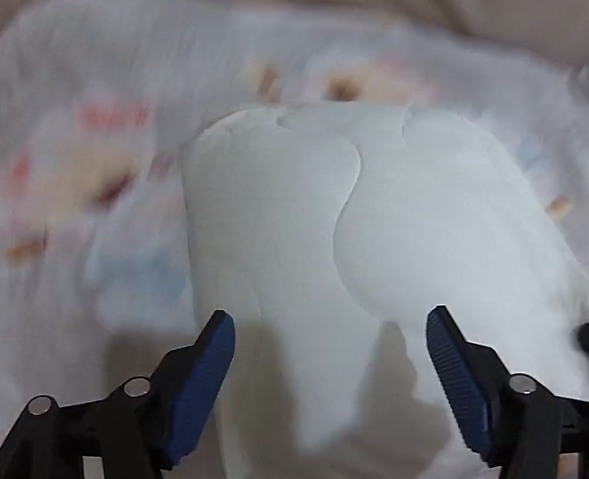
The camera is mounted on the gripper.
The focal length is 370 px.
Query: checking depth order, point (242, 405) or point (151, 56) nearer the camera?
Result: point (242, 405)
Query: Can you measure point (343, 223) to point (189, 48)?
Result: approx. 0.363 metres
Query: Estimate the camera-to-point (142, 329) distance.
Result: approx. 0.241 metres
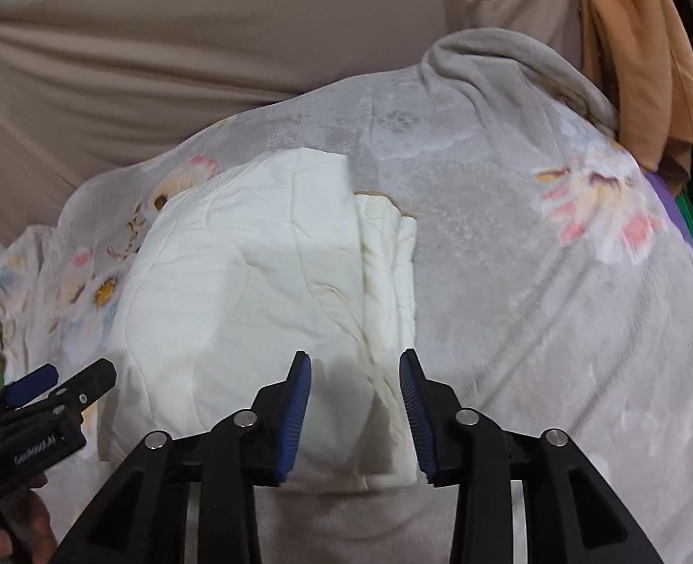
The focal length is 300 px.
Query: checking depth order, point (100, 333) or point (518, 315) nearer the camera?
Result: point (518, 315)
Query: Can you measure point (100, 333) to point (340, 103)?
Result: approx. 0.546 metres
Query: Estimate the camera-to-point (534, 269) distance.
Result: approx. 0.246 metres
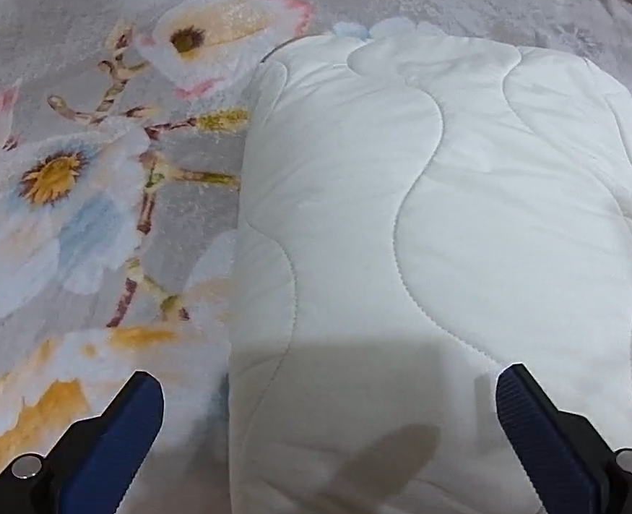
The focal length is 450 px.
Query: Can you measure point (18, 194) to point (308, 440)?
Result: approx. 0.346 metres
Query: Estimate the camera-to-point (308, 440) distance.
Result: approx. 0.135 metres
